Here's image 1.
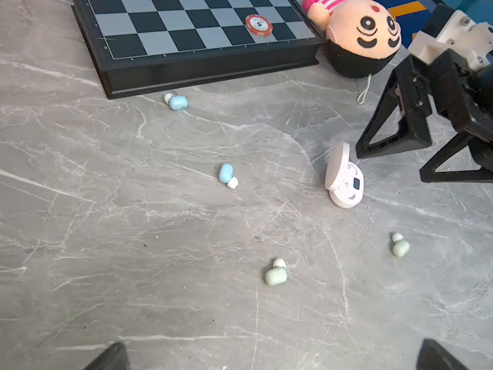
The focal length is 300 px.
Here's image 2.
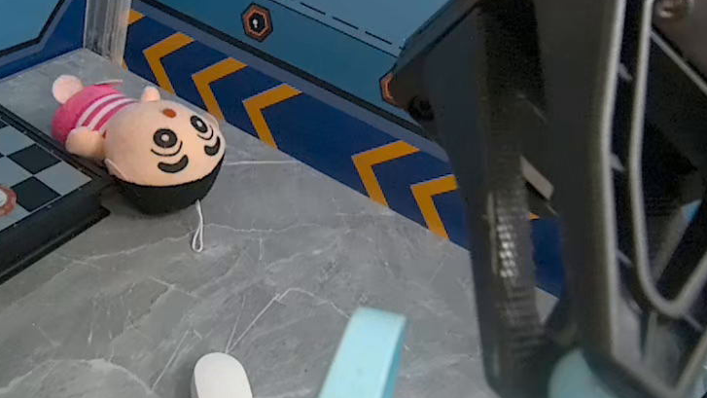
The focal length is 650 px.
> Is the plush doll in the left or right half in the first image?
right
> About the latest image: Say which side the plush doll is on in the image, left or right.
left
